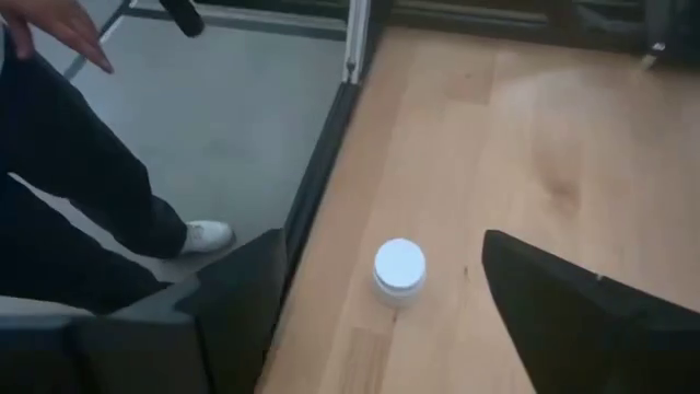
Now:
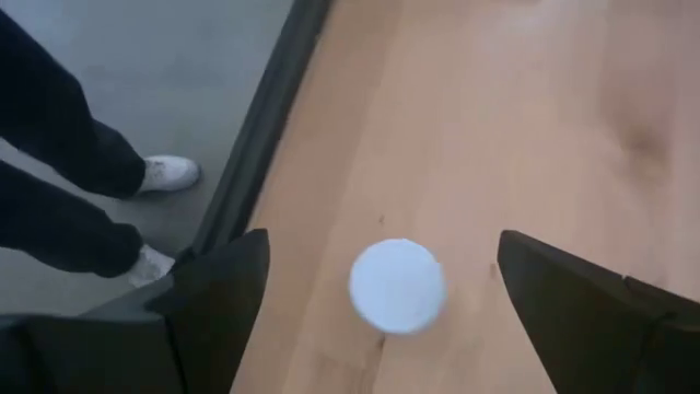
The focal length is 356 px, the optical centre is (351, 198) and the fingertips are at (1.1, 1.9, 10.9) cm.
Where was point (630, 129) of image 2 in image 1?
[553, 180]
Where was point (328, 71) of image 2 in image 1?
[355, 150]
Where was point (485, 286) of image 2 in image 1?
[460, 280]
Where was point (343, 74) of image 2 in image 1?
[365, 151]
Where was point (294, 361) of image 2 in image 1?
[337, 332]
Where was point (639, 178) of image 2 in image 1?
[559, 211]
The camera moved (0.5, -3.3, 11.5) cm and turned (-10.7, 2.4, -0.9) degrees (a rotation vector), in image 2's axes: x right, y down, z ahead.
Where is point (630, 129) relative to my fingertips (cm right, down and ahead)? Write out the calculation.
Match in image 1: (553, 180)
Lens distortion: small
With the camera's turn undone = (553, 180) rotated by (10.7, -2.4, 0.9) degrees = (539, 116)
Shift in x = 539 - 630 = -91 px
Pixels from centre = 539 - 351 = 188 px
Depth = (focal length * move right - pixels from centre * move ahead) / shift = (356 * 0.5 - 188 * 11.5) / (-91) = (178 - 2162) / (-91) = -1984 / (-91) = 21.8 cm
Right of the camera: about 17.4 cm
Down from the camera: about -4.3 cm
Offset = (right, down, depth) - fingertips = (17.4, -4.3, 21.8) - (1.1, 1.9, 10.9) = (16.3, -6.2, 10.9) cm
Between the fingers? no
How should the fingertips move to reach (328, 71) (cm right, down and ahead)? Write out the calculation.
Match in image 1: (355, 150)
Lens distortion: small
With the camera's turn undone = (355, 150) rotated by (10.7, -2.4, 0.9) degrees = (341, 80)
Shift in x = 341 - 328 = 13 px
Pixels from centre = 341 - 351 = -10 px
Depth = (focal length * move right - pixels from centre * move ahead) / shift = (356 * 0.5 - (-10) * 11.5) / 13 = (178 - (-115)) / 13 = 293 / 13 = 22.5 cm
Right of the camera = (x - centre x) * depth / focal length = (328 - 351) * 22.5 / 356 = -1.5 cm
Down from the camera = (y - centre y) * depth / focal length = (71 - 198) * 22.5 / 356 = -8.0 cm
Offset = (right, down, depth) - fingertips = (-1.5, -8.0, 22.5) - (1.1, 1.9, 10.9) = (-2.6, -9.9, 11.6) cm
Between the fingers? no
